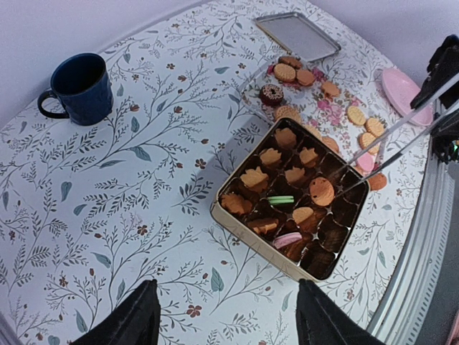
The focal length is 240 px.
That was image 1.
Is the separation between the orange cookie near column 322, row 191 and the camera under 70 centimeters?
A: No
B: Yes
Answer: B: Yes
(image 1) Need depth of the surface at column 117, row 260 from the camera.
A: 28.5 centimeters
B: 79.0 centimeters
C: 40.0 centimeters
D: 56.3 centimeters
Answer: A: 28.5 centimeters
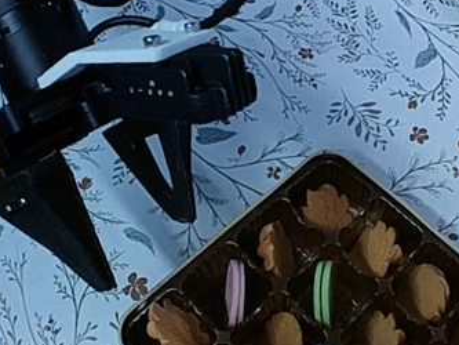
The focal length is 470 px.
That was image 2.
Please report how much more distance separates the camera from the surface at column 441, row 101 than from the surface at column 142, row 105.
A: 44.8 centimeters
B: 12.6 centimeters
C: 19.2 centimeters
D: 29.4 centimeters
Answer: C: 19.2 centimeters
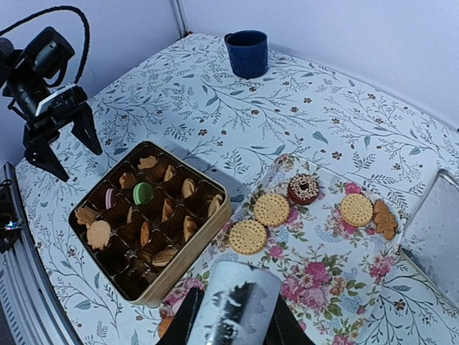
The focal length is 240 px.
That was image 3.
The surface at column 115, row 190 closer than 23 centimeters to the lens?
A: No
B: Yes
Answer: A: No
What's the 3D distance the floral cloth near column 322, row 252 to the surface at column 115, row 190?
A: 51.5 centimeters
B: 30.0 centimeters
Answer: B: 30.0 centimeters
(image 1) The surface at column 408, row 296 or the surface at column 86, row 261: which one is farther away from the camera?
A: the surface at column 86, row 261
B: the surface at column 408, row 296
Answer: B: the surface at column 408, row 296
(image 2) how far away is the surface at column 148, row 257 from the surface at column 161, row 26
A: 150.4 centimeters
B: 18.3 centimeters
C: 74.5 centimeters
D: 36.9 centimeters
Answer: B: 18.3 centimeters
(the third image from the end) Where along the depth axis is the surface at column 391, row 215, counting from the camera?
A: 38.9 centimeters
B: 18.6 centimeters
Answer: A: 38.9 centimeters
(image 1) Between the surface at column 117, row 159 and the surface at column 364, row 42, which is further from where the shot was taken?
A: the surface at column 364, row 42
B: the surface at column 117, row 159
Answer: A: the surface at column 364, row 42
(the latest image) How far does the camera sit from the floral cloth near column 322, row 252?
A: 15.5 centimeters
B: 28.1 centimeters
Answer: B: 28.1 centimeters
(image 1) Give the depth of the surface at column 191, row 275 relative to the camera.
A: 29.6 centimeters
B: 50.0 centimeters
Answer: A: 29.6 centimeters
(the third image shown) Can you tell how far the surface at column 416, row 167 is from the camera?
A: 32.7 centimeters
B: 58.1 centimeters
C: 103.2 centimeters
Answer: A: 32.7 centimeters
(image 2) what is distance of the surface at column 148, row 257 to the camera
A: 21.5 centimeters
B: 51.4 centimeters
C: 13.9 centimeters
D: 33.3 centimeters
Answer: D: 33.3 centimeters
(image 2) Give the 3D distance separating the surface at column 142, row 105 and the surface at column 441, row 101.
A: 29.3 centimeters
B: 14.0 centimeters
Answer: A: 29.3 centimeters
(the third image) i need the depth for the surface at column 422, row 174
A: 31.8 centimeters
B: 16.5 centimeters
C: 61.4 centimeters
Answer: A: 31.8 centimeters
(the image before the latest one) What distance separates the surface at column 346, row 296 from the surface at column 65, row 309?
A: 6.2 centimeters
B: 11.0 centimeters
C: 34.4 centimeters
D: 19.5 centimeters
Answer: D: 19.5 centimeters
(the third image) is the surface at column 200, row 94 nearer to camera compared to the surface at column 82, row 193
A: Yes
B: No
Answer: B: No
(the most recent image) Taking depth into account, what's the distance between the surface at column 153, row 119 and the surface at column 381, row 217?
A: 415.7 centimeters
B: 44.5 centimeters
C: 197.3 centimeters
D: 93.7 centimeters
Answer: B: 44.5 centimeters
